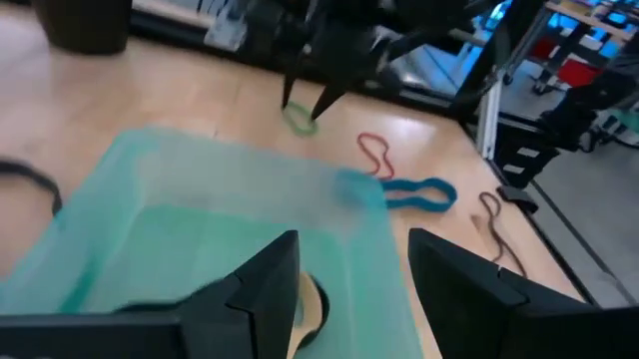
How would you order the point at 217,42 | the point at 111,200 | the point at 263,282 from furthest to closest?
the point at 217,42 → the point at 111,200 → the point at 263,282

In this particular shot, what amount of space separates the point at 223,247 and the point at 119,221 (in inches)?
2.85

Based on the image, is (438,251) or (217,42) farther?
(217,42)

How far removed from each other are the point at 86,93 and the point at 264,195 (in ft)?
0.756

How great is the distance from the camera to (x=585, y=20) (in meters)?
3.564

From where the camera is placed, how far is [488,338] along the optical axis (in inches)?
2.51

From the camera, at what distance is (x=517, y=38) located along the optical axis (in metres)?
0.495

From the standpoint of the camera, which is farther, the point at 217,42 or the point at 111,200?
the point at 217,42

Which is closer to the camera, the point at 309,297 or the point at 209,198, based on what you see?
the point at 309,297

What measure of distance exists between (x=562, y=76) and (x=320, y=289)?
15.367ft

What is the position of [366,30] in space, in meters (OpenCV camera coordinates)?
(0.039, -0.135, 0.284)

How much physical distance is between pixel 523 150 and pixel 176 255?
650mm

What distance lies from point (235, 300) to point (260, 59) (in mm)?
483

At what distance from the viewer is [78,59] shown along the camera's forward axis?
14.69 inches

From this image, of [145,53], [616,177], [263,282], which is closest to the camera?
[263,282]

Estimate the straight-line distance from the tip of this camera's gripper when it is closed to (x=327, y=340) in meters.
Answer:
0.136

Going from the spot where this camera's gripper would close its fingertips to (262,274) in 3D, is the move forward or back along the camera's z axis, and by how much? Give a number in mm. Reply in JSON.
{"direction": "back", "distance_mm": 37}

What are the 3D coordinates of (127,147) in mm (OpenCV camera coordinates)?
(-128, -24, 211)

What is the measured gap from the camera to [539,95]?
4048 millimetres

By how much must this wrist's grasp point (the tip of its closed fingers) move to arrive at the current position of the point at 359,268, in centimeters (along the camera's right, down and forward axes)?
(1.9, 4.8, 14.4)

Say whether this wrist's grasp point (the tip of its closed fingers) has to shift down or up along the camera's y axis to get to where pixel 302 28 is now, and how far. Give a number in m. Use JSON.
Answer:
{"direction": "up", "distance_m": 0.170}

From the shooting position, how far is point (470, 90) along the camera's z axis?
551 millimetres

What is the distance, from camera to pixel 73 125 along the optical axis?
29.3 centimetres

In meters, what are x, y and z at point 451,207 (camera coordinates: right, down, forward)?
(0.149, 0.028, 0.373)

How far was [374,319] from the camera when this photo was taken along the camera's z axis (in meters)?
0.210

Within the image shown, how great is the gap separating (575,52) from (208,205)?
16.042 ft

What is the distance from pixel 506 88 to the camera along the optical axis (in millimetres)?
3835
